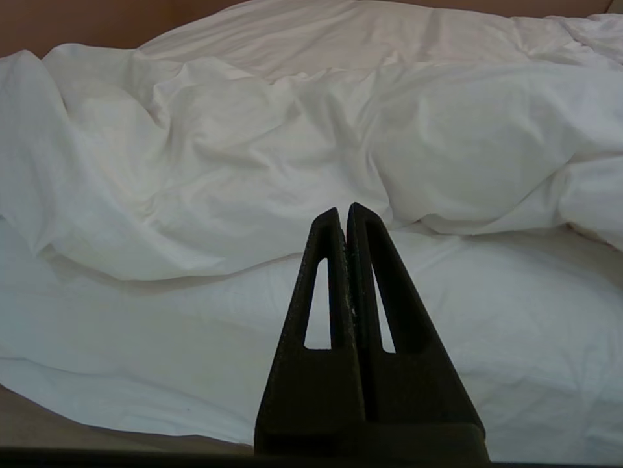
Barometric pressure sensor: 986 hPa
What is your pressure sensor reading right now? My barometric pressure sensor reads 986 hPa.
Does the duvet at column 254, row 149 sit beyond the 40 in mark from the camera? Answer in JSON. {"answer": false}
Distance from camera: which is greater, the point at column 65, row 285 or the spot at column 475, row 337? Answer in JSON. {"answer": "point at column 65, row 285"}
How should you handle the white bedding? Pinch a fold of the fabric gently and pull it slowly so it doesn't snag or tear.
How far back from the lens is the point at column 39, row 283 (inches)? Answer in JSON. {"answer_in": 21.4}
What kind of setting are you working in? At a bed with white bedding
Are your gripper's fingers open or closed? Closed, or very nearly
